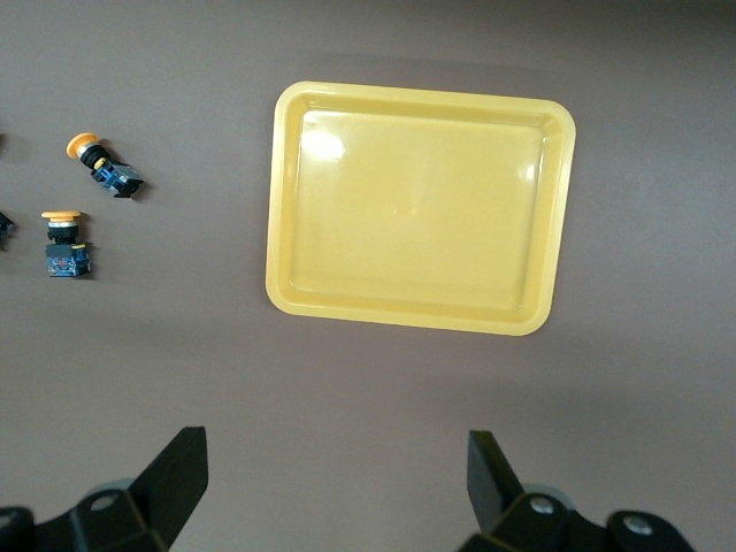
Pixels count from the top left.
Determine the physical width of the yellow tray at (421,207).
33.6 centimetres

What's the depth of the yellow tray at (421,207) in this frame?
53.2 centimetres

